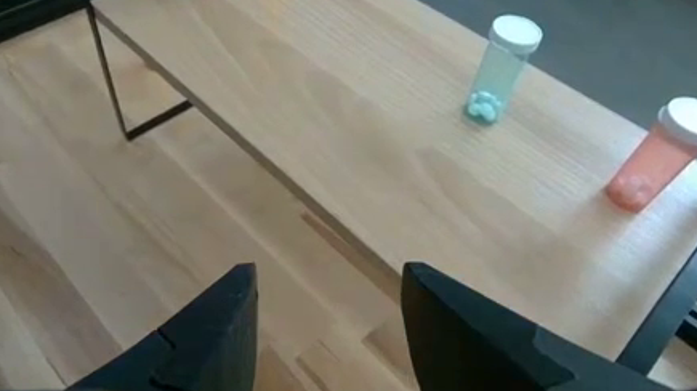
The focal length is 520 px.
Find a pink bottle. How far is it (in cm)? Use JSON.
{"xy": [689, 128], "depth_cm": 24.1}
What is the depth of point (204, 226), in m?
0.449
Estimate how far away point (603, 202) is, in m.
0.288
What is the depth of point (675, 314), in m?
0.213
